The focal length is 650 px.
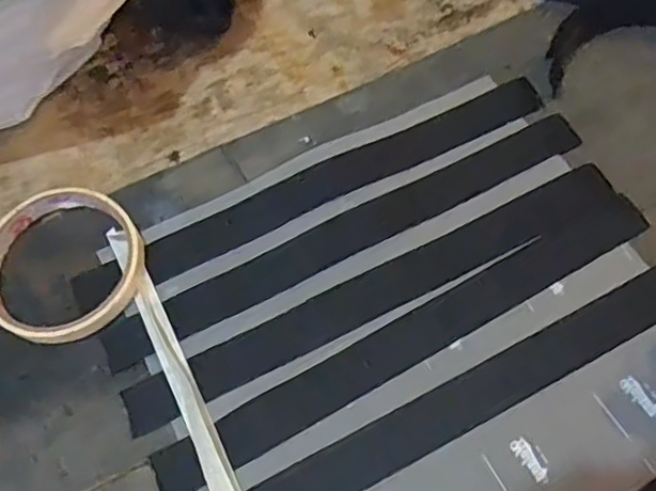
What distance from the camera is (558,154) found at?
1.248 feet

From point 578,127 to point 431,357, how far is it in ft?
0.560

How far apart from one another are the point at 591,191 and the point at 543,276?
0.205 ft

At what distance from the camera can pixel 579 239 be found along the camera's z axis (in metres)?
0.349

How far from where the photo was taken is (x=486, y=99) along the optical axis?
404 millimetres

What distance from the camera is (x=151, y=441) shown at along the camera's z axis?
0.318 metres

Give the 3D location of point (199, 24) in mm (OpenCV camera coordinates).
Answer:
(-86, -148, 434)

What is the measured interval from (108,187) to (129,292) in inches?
2.90

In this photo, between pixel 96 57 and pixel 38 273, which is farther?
pixel 96 57

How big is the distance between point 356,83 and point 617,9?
17.9 centimetres

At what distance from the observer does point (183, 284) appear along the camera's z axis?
1.164ft

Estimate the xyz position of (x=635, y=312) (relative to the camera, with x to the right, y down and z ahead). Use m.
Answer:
(0.156, 0.034, 0.332)

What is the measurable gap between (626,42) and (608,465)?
0.867 feet

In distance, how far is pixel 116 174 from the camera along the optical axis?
0.387m

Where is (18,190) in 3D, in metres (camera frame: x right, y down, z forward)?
(-0.184, -0.033, 0.387)

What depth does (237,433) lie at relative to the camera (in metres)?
0.319

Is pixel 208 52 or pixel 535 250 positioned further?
pixel 208 52

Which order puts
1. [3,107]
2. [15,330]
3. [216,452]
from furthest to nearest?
[3,107]
[15,330]
[216,452]

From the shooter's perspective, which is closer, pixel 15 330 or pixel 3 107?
pixel 15 330

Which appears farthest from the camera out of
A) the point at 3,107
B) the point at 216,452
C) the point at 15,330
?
the point at 3,107

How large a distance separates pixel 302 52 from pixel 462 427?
25.1 cm

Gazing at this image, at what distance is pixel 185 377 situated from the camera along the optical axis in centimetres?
33.0

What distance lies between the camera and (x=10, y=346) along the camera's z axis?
34.0cm
